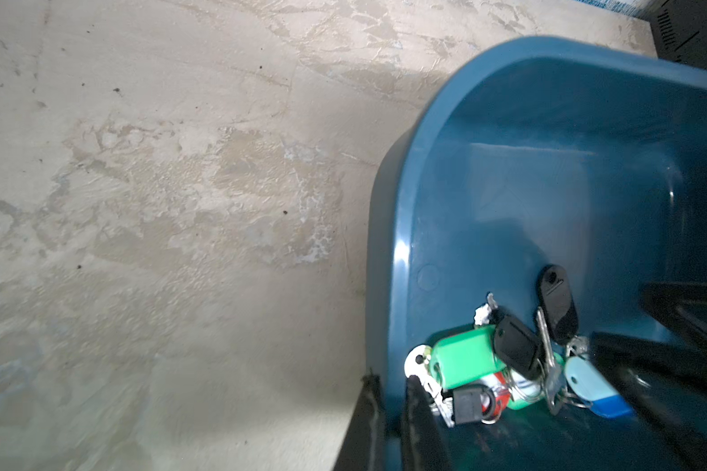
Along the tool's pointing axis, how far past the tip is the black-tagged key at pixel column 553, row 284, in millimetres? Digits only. 85
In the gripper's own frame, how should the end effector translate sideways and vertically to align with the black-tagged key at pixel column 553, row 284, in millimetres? right 96 / down 28
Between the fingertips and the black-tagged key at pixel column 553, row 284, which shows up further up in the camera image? The black-tagged key at pixel column 553, row 284.
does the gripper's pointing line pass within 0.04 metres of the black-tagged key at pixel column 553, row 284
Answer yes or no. No.
